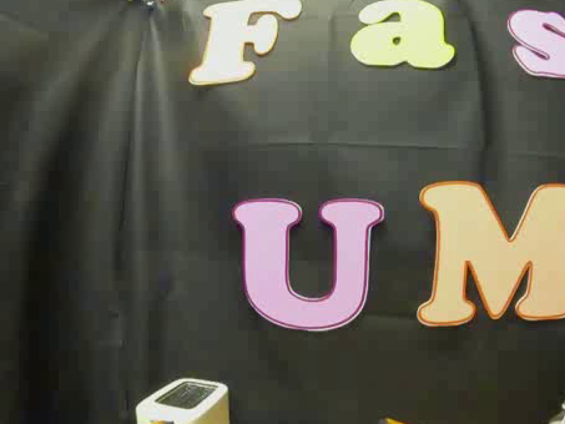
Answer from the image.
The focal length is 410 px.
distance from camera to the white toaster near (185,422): 563 millimeters
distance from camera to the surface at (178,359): 911 millimeters
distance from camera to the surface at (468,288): 753 millimeters
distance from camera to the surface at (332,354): 811 millimeters
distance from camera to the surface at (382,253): 816 millimeters
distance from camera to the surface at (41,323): 729 millimeters
